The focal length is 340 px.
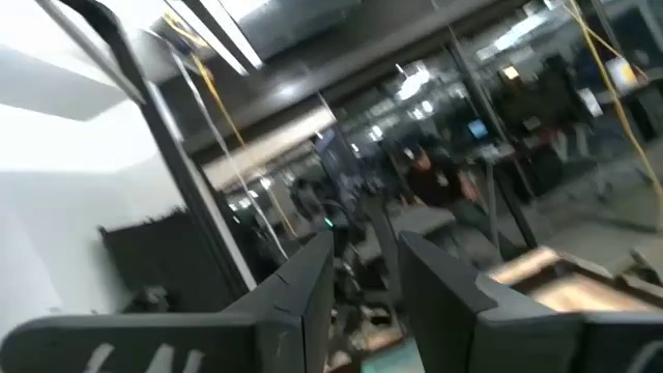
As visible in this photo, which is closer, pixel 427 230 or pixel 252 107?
pixel 427 230

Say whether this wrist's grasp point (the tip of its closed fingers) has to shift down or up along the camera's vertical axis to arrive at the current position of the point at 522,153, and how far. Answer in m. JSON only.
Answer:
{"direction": "up", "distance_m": 0.250}

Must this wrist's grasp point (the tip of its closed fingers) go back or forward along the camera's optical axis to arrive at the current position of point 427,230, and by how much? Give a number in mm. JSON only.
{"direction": "forward", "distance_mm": 1141}

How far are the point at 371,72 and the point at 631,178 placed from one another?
2.87m

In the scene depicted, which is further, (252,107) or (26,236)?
(252,107)

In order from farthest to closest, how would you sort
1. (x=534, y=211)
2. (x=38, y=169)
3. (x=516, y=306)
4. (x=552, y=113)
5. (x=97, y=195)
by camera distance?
(x=534, y=211) → (x=97, y=195) → (x=38, y=169) → (x=552, y=113) → (x=516, y=306)

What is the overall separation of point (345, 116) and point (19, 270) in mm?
3066

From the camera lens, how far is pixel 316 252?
0.09 m

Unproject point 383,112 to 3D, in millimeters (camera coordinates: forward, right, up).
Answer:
(3756, 503, 828)

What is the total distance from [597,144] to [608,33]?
1.19 metres

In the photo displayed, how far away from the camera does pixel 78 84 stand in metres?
2.91

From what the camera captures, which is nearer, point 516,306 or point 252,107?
point 516,306

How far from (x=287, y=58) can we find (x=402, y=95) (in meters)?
1.34

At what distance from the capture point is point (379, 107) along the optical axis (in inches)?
147.74

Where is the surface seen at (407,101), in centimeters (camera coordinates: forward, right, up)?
(373.6, 76.6, 95.1)

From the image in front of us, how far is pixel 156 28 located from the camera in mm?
2823

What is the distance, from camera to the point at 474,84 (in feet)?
11.93

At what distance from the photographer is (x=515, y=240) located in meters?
3.16

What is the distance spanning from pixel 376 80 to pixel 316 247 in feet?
12.60

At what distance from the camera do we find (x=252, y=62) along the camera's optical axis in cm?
248.8

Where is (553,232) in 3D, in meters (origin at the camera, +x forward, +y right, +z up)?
(3.136, 2.022, -0.434)

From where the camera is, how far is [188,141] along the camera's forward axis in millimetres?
3809

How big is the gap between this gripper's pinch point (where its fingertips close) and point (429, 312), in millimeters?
34

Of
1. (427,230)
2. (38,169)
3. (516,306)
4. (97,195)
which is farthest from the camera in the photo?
(97,195)

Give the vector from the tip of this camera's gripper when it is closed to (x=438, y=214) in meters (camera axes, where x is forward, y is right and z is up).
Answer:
(1.255, 0.395, -0.097)

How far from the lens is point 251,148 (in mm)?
3781

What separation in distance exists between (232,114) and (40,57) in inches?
65.50
